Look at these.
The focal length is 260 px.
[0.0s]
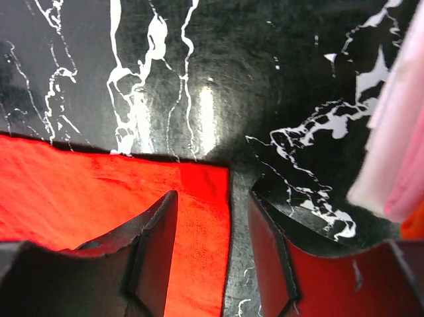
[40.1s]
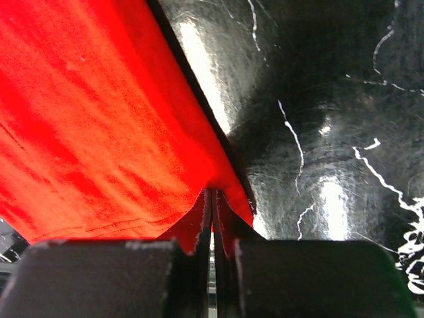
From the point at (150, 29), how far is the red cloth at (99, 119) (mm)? 60 mm
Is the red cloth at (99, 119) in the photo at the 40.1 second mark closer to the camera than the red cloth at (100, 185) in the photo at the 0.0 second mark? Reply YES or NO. YES
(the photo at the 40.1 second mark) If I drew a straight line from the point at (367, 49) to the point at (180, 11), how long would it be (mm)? 70 mm
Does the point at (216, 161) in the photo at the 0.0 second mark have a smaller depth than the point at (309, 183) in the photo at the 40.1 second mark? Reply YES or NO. NO
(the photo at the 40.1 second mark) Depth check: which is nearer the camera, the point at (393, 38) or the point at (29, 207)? the point at (393, 38)
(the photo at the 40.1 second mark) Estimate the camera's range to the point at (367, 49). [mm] 90 mm
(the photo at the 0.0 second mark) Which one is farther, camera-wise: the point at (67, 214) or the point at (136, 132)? the point at (67, 214)
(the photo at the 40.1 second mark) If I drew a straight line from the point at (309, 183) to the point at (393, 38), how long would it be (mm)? 70 mm
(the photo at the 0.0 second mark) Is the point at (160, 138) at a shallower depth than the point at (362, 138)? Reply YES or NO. NO
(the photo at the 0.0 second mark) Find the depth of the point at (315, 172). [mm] 131 mm
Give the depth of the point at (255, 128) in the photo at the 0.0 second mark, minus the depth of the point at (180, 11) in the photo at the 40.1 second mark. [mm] 34 mm
